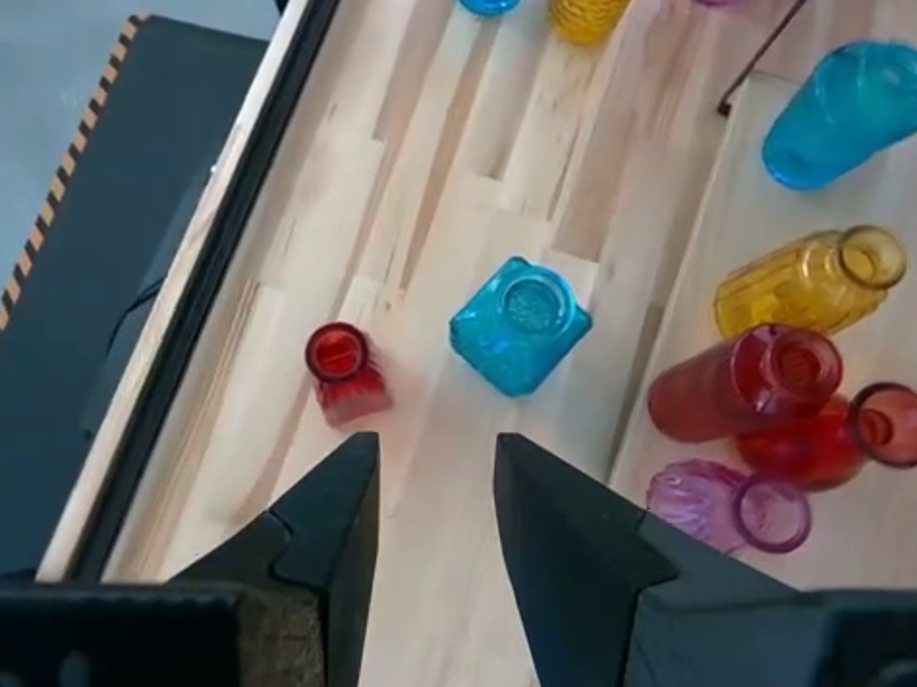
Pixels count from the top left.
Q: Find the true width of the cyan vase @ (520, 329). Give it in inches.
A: 3.2 in
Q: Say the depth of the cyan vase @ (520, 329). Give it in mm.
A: 356 mm
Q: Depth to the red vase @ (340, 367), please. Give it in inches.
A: 14.4 in
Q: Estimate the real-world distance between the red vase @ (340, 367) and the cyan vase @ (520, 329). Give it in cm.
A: 10.5 cm
